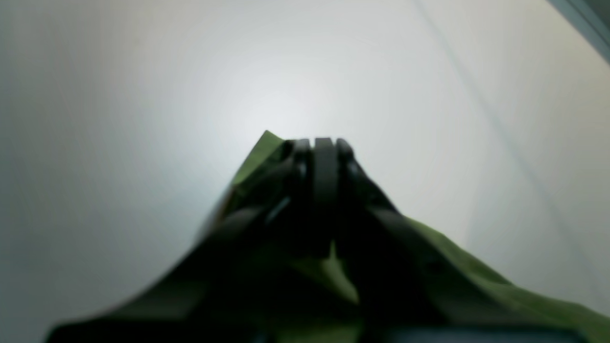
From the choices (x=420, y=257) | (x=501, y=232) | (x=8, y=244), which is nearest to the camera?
(x=420, y=257)

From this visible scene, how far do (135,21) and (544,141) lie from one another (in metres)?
0.434

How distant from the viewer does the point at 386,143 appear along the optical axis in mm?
253

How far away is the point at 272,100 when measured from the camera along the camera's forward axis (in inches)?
9.04

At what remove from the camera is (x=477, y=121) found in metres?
0.296

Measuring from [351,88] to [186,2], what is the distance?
153 millimetres

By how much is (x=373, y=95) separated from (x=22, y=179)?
257 millimetres

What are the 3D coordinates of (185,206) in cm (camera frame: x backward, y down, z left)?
(-18.9, 2.3, 7.8)

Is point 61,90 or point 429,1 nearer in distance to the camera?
point 61,90

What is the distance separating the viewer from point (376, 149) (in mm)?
248

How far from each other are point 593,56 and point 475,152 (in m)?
0.352

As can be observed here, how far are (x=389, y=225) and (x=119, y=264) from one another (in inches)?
6.53

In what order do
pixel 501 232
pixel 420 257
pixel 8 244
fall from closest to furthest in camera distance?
pixel 420 257 → pixel 8 244 → pixel 501 232

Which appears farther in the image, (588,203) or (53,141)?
(588,203)

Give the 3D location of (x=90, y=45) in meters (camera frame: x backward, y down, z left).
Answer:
(-0.200, -0.087, 0.147)

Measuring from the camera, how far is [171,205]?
0.612ft

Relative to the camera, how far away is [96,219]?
17.2 centimetres

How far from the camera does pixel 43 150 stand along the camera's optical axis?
6.85 inches

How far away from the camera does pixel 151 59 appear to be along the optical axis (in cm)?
20.9

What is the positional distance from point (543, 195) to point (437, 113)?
0.524ft

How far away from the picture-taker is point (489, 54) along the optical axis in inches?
13.30

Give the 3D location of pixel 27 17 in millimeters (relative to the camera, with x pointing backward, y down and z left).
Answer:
(-193, -103, 184)
